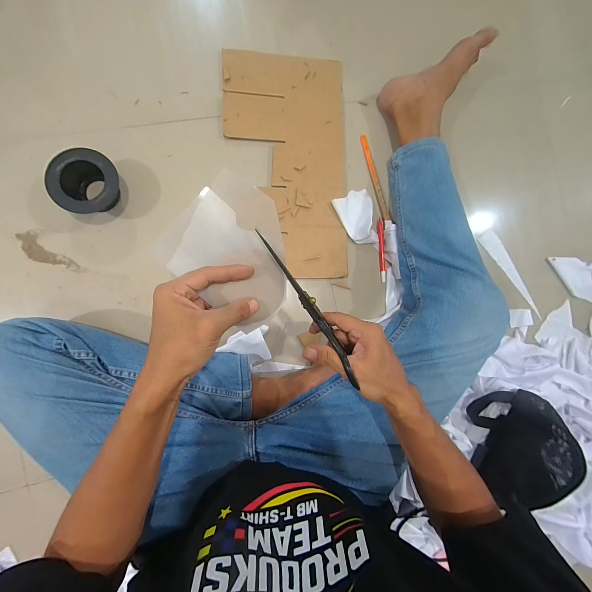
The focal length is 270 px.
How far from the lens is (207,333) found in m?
0.26

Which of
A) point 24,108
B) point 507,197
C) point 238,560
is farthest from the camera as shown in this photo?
point 507,197

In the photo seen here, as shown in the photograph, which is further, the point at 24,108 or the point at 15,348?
the point at 24,108

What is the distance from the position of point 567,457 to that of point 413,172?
0.59m

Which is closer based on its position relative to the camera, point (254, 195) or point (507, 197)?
point (254, 195)

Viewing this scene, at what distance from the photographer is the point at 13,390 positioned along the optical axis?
356 millimetres

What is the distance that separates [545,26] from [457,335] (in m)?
1.62

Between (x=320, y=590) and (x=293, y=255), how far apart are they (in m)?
0.46

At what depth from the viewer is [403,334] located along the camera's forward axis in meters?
0.46

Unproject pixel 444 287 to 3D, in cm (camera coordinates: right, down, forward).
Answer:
(25.0, -1.4, 45.6)

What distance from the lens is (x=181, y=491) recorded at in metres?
0.36

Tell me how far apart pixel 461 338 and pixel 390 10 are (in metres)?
0.77

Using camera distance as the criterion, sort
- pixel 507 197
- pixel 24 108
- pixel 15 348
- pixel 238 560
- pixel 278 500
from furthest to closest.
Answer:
pixel 507 197 > pixel 24 108 > pixel 15 348 > pixel 278 500 > pixel 238 560

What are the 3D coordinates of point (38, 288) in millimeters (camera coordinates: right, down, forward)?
(-461, -14, 486)

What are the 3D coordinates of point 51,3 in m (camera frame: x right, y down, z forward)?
(-0.466, -0.558, 0.519)

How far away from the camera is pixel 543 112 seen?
2.102 feet

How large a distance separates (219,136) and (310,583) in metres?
0.67

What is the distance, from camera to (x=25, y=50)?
19.87 inches

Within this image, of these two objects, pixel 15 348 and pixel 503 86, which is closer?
pixel 15 348

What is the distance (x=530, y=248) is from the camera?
642 millimetres

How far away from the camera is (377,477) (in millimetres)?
414

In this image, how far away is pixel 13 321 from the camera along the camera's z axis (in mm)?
389

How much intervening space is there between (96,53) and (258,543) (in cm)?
83.3
